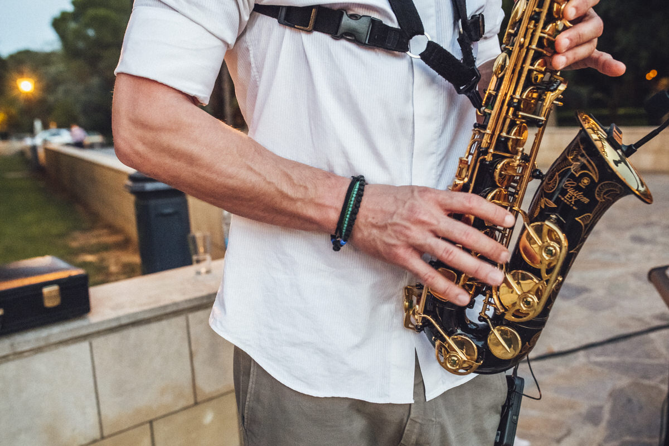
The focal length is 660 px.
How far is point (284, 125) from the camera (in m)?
0.727
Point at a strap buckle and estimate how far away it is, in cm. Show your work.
Pixel: (355, 27)
Edge pixels: (337, 29), (380, 21)
Size in pixels = sqrt((380 - 337)^2 + (29 - 21)^2) = 44 px
Actual size ≈ 4.5 cm
Depth = focal length * actual size / size in pixels = 660 * 4.5 / 44 = 67.5 cm
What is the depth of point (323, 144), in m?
0.722
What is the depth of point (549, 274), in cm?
78.2
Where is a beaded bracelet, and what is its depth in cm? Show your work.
Pixel: (348, 213)
Edge pixels: (335, 250), (360, 175)
Size in pixels = sqrt((360 - 335)^2 + (250 - 175)^2) = 79 px
Actual size ≈ 8.3 cm
Depth = focal length * actual size / size in pixels = 660 * 8.3 / 79 = 69.3 cm
